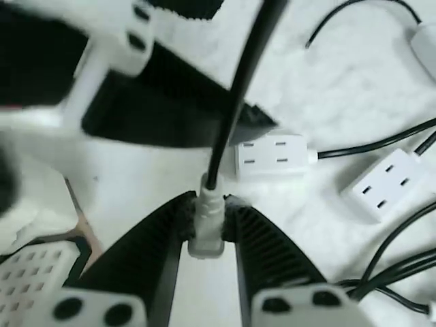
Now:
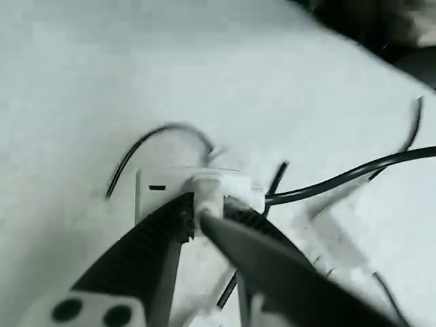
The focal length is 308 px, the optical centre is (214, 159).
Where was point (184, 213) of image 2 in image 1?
on the gripper
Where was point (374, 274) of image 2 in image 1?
out of view
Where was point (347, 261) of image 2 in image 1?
out of view
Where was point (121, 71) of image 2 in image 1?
out of view
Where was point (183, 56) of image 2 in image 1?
out of view
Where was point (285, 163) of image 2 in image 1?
out of view
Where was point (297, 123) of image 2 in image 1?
out of view
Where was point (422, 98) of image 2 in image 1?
out of view
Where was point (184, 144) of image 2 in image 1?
[388, 16]
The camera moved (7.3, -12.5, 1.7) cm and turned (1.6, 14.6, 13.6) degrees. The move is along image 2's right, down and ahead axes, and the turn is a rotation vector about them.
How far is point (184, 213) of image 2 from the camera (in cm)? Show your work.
Same point in image 1: it moves with the camera, so can't triangulate
Depth ≈ 12.0 cm
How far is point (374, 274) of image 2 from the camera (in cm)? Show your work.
Same point in image 1: out of view, so can't triangulate
Depth ≈ 24.6 cm
